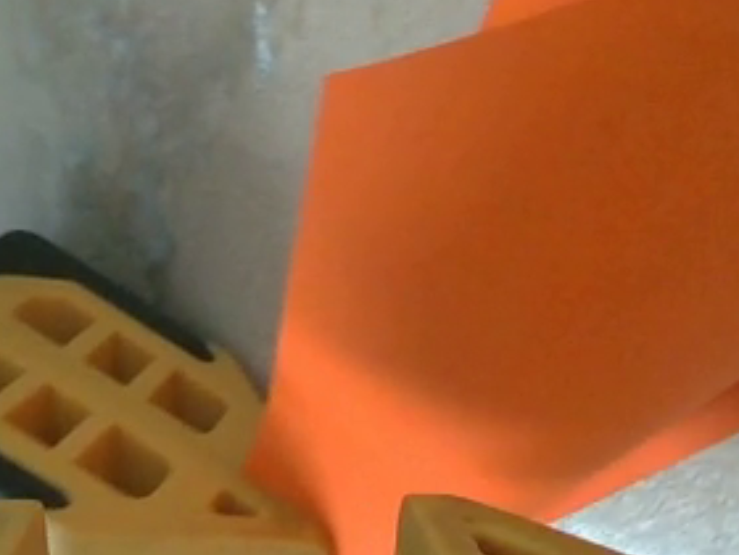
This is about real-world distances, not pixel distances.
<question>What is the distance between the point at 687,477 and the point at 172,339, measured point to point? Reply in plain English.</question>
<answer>7.7 centimeters</answer>
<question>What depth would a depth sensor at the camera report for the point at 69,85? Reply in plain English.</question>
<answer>Maybe 18.8 centimeters.</answer>
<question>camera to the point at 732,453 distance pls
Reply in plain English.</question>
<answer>Approximately 11.3 centimeters.</answer>
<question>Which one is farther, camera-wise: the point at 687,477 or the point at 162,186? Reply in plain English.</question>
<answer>My answer is the point at 162,186.</answer>
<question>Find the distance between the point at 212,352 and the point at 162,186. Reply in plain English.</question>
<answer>Approximately 3.1 centimeters.</answer>
